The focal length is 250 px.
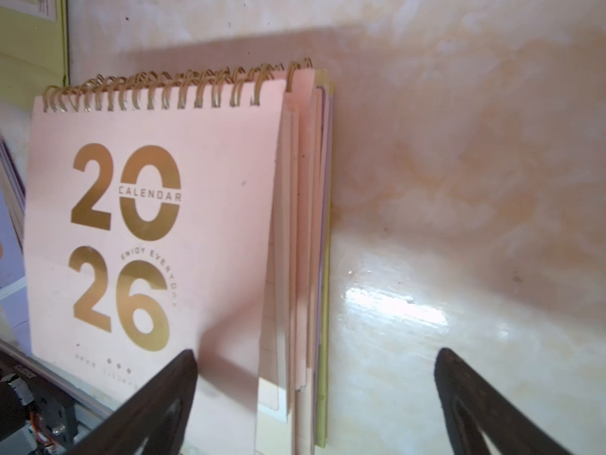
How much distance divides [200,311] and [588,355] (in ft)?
0.542

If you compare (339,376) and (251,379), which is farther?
(339,376)

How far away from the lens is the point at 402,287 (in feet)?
0.440

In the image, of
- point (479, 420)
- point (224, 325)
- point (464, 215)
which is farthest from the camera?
point (464, 215)

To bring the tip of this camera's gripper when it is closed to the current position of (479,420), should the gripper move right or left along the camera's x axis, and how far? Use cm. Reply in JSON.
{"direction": "right", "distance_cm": 4.7}

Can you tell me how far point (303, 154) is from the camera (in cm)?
10.0

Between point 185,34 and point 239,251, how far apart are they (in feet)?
0.486

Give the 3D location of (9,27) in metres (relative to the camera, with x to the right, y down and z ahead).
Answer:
(-0.256, -0.163, 0.229)

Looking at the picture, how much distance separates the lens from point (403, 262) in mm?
131

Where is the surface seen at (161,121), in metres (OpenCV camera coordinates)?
(-0.057, -0.040, 0.104)

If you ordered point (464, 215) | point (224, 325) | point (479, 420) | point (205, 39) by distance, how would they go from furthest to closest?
1. point (205, 39)
2. point (464, 215)
3. point (224, 325)
4. point (479, 420)

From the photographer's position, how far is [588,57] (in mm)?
90

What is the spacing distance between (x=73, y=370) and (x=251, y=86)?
0.526ft

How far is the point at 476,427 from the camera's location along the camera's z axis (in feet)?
0.253

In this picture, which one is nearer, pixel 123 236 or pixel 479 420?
pixel 479 420

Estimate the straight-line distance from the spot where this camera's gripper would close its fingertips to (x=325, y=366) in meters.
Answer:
0.072

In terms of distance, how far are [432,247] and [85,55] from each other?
0.911 ft

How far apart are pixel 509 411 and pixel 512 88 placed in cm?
11.0

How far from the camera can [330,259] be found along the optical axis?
14.7cm

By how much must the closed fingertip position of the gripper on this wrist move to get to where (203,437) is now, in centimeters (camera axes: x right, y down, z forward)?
(-4.4, 2.9, 0.8)

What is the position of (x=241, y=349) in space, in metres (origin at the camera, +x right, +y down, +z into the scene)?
(-0.022, 0.040, 0.093)

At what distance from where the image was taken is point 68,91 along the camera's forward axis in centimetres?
12.7

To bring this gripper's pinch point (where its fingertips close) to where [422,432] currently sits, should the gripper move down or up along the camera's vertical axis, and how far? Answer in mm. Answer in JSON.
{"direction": "down", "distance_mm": 61}

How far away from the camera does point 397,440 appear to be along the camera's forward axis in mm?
153

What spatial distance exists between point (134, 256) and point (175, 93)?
65 millimetres

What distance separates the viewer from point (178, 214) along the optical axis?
0.329 feet
